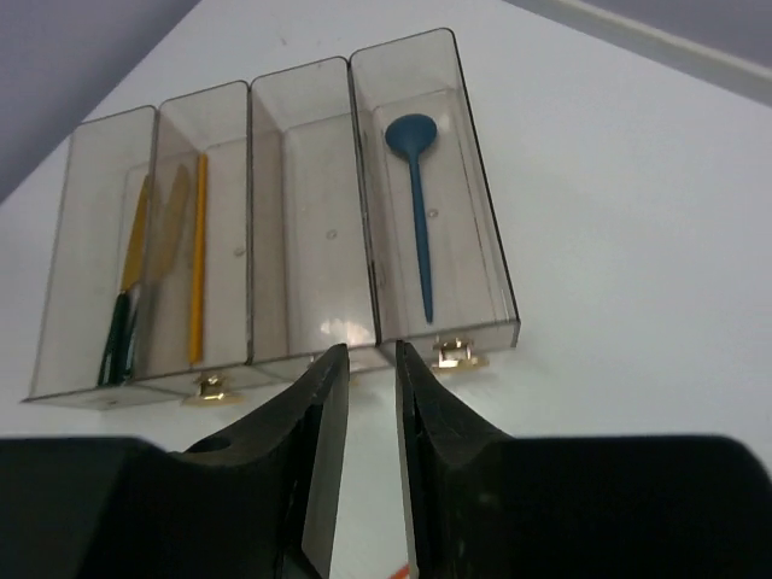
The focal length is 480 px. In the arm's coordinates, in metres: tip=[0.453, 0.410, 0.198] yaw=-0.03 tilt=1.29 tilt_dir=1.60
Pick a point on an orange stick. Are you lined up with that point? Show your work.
Orange stick: at (197, 290)
Going straight down, the gripper lands at: (433, 427)
Error right in the image ≈ -0.178 m
Error up in the image ≈ 0.109 m
Image right, in the arm's axes = (cos(yaw), sin(yaw)) = (cos(-0.03), sin(-0.03)) = (1.000, -0.030)
Image up, in the arm's axes = (-sin(yaw), cos(yaw)) = (0.030, 1.000)
Move = error right · image right + error up · image up = -0.178 · (1.000, -0.030) + 0.109 · (0.030, 1.000) = (-0.175, 0.114) m
Goal = tip + move = (0.453, 0.410) + (-0.175, 0.114) = (0.278, 0.524) m
Length of the move = √((-0.175)² + 0.114²) = 0.209 m
Lined up (within 0.02 m)? 0.209 ≥ 0.02, so no
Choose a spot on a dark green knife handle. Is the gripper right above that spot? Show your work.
Dark green knife handle: at (111, 358)
Going straight down, the gripper lands at: (433, 427)
Error right in the image ≈ -0.243 m
Error up in the image ≈ 0.057 m
Image right, in the arm's axes = (cos(yaw), sin(yaw)) = (cos(-0.03), sin(-0.03)) = (1.000, -0.030)
Image up, in the arm's axes = (-sin(yaw), cos(yaw)) = (0.030, 1.000)
Move = error right · image right + error up · image up = -0.243 · (1.000, -0.030) + 0.057 · (0.030, 1.000) = (-0.241, 0.064) m
Goal = tip + move = (0.453, 0.410) + (-0.241, 0.064) = (0.212, 0.474) m
Length of the move = √((-0.241)² + 0.064²) = 0.249 m
Lined up (within 0.02 m)? 0.249 ≥ 0.02, so no
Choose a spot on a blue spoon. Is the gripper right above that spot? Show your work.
Blue spoon: at (411, 133)
Going straight down, the gripper lands at: (433, 427)
Error right in the image ≈ -0.005 m
Error up in the image ≈ 0.218 m
Image right, in the arm's axes = (cos(yaw), sin(yaw)) = (cos(-0.03), sin(-0.03)) = (1.000, -0.030)
Image up, in the arm's axes = (-sin(yaw), cos(yaw)) = (0.030, 1.000)
Move = error right · image right + error up · image up = -0.005 · (1.000, -0.030) + 0.218 · (0.030, 1.000) = (0.002, 0.218) m
Goal = tip + move = (0.453, 0.410) + (0.002, 0.218) = (0.455, 0.628) m
Length of the move = √(0.002² + 0.218²) = 0.218 m
Lined up (within 0.02 m)? 0.218 ≥ 0.02, so no
